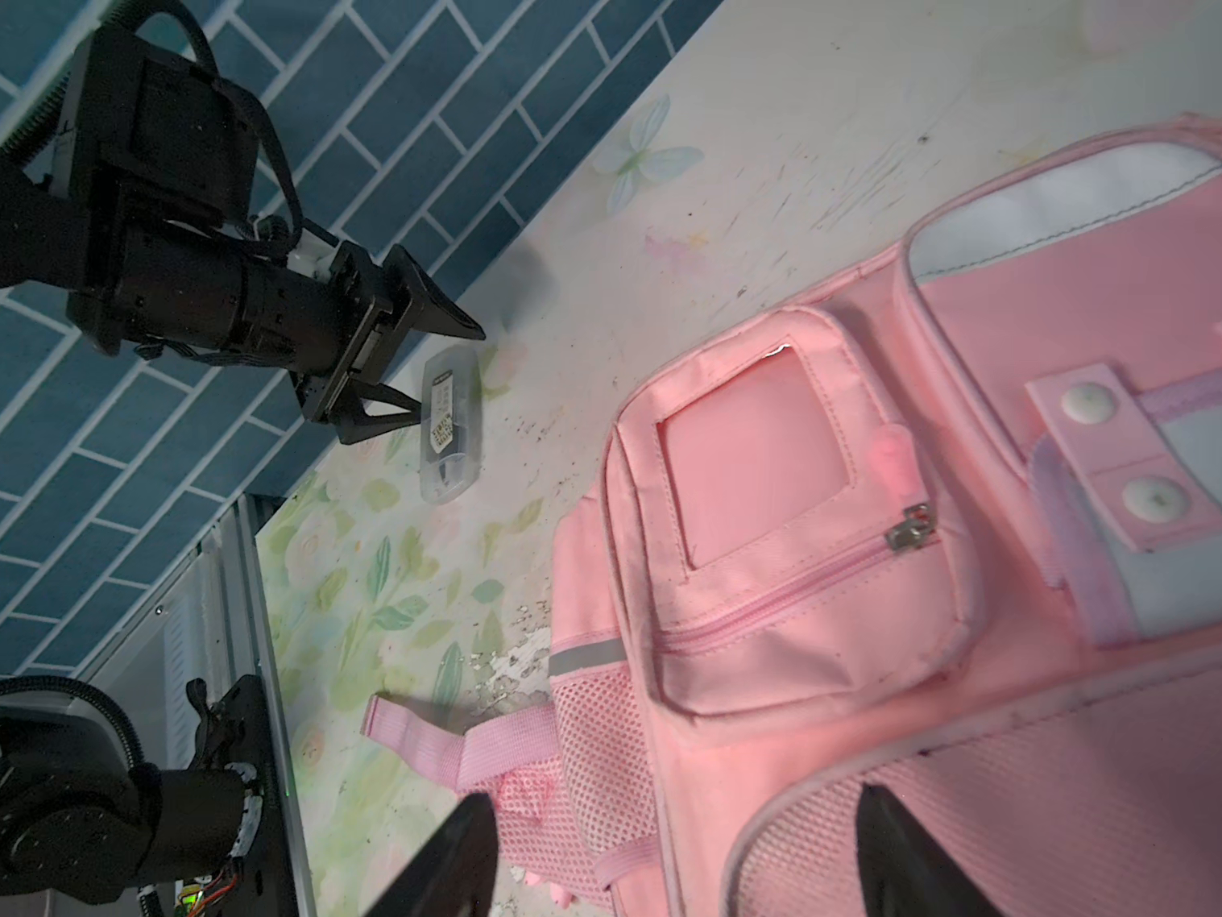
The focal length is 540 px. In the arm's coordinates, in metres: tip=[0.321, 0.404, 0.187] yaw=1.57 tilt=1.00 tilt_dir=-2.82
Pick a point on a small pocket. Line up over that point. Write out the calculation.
Small pocket: at (806, 562)
Spot straight below the gripper: (769, 808)
Error right in the picture ≈ 0.014 m
Error up in the picture ≈ 0.070 m
Picture right, in the arm's axes = (cos(yaw), sin(yaw)) = (cos(1.57), sin(1.57)) = (0.001, 1.000)
Picture up, in the arm's axes = (-sin(yaw), cos(yaw)) = (-1.000, 0.001)
Move = error right × picture right + error up × picture up = 0.014 × (0.001, 1.000) + 0.070 × (-1.000, 0.001) = (-0.070, 0.014) m
New position = tip + move = (0.321, 0.404) + (-0.070, 0.014) = (0.251, 0.418) m
Length of the move = √((-0.070)² + 0.014²) = 0.071 m
Lined up to begin with (within 0.02 m)? 0.071 ≥ 0.02, so no
